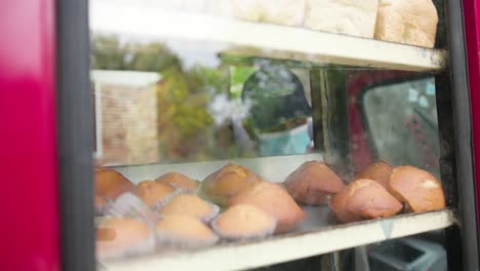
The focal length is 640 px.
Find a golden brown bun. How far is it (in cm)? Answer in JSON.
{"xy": [272, 204], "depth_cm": 82.4}
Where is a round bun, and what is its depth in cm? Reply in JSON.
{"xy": [364, 201], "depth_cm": 86.4}
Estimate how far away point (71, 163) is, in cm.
61.8
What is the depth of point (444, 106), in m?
0.898
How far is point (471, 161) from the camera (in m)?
0.859
